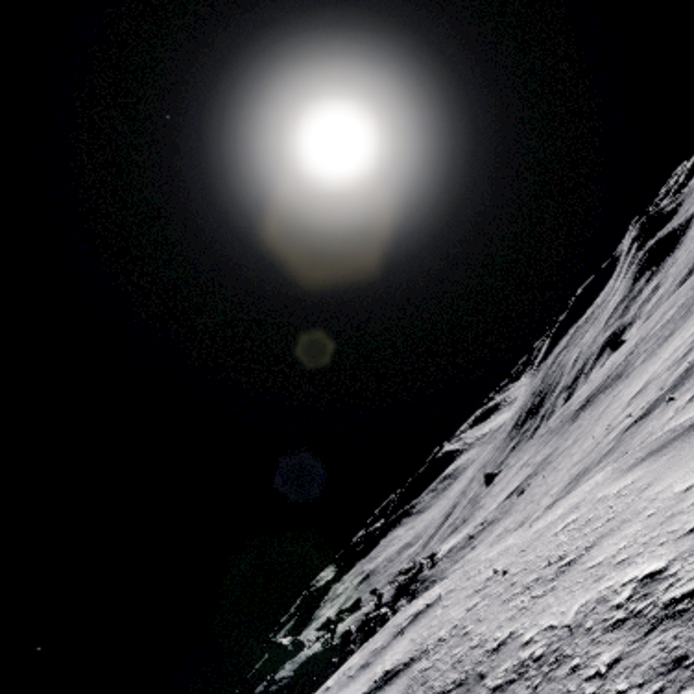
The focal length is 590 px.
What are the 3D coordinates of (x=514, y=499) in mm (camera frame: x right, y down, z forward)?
(11004, 10307, 39066)

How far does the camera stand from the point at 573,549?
2969 mm

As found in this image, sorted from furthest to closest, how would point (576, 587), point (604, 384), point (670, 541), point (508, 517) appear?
point (604, 384)
point (508, 517)
point (576, 587)
point (670, 541)

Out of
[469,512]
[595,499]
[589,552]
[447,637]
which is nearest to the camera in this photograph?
[589,552]

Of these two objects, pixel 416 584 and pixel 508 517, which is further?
pixel 416 584

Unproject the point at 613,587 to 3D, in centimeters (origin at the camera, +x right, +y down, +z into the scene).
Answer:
(94, 86, 208)

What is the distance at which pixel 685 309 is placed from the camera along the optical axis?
38.0m

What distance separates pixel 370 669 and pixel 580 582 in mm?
2258

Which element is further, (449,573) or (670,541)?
(449,573)

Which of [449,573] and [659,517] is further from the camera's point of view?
[449,573]

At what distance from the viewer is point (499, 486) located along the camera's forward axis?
53055 millimetres

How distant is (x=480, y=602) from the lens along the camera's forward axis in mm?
3307

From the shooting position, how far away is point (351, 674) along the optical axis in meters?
4.38

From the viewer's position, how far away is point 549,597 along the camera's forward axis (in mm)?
2506

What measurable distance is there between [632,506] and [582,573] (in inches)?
24.1

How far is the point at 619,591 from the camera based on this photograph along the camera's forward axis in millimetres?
2014

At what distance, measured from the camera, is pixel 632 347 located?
4574cm

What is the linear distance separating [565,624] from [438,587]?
3016 millimetres

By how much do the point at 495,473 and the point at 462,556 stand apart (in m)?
35.2

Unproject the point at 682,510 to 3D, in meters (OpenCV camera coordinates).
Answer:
(1.31, 0.66, 2.35)

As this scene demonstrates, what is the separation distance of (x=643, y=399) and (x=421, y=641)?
26729 mm

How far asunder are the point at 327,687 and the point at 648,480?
3161 millimetres

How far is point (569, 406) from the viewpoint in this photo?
5171cm
